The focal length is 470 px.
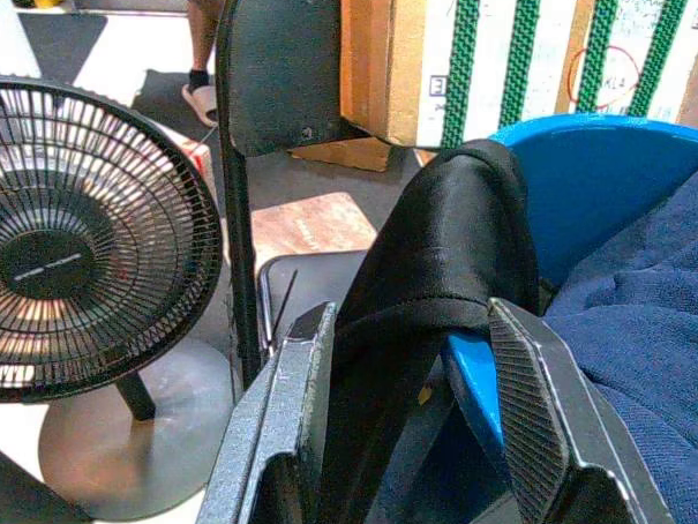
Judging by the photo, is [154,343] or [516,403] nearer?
[516,403]

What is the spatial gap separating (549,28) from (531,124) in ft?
0.234

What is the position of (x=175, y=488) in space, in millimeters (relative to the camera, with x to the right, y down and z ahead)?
(-265, 348, 719)

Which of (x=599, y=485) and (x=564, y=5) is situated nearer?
(x=599, y=485)

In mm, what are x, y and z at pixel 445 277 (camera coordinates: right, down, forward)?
(35, 5, 167)

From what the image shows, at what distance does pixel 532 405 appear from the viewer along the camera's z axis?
79mm

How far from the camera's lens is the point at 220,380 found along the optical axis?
0.833m

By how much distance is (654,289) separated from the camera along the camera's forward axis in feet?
0.756

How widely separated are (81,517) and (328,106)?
2.249 feet

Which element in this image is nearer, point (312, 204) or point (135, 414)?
point (135, 414)

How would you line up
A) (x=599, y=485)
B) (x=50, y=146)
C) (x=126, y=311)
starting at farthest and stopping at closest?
(x=126, y=311), (x=50, y=146), (x=599, y=485)

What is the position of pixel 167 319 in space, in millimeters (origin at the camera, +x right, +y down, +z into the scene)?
(-204, 64, 531)

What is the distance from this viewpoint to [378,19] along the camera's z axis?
0.283 m

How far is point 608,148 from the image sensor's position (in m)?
0.295

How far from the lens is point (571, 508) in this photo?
68 millimetres

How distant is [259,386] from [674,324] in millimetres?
198

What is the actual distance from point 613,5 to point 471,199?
0.202 m

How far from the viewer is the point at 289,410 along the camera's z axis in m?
0.073

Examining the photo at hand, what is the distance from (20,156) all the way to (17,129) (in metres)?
0.023

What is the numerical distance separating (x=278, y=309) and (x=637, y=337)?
0.354 meters

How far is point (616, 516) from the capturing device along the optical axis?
0.061 m

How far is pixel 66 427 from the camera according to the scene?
29.49 inches

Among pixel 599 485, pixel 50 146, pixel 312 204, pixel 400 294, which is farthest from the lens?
pixel 312 204
